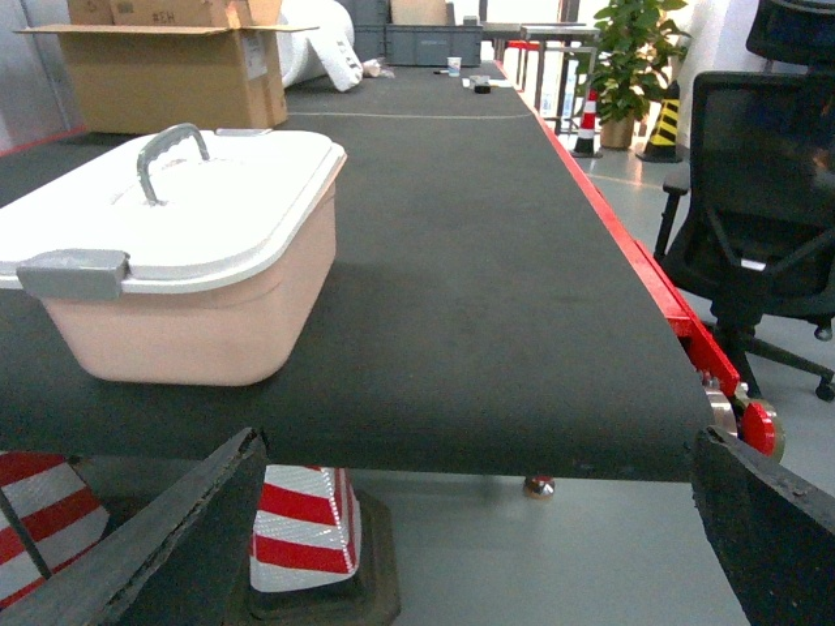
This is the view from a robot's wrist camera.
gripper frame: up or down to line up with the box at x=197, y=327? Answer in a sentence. In gripper coordinates, pointing straight at the box at x=197, y=327 requires the gripper to move down.
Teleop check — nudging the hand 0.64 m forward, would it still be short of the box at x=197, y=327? no
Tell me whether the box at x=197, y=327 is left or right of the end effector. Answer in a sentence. Compared with the jaws, the box at x=197, y=327 is off to the left.
